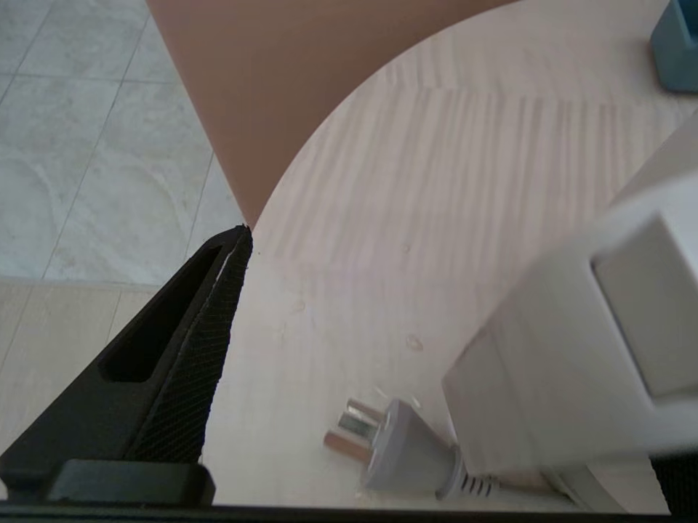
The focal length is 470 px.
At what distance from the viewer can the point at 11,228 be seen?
1.18m

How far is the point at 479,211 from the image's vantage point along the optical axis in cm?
26.7

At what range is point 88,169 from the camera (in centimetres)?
124.7

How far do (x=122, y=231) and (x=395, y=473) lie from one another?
1136mm

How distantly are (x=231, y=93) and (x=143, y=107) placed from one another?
924 mm

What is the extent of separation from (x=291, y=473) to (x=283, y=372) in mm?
46

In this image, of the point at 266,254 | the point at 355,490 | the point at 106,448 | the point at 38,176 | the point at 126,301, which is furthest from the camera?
the point at 38,176

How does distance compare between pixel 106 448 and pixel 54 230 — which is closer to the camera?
pixel 106 448

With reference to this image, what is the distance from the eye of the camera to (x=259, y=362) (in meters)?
0.23

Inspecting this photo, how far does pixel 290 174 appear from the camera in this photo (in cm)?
28.2

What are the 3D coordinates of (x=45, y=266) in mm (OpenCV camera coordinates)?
(-699, 13, 1136)

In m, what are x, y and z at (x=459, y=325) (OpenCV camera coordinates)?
(0.057, 0.033, 0.239)

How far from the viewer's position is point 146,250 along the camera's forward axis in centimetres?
114.4

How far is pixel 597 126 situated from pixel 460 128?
0.09 meters

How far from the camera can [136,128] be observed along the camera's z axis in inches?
51.25

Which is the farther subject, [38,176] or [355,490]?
[38,176]

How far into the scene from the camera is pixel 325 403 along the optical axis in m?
0.23
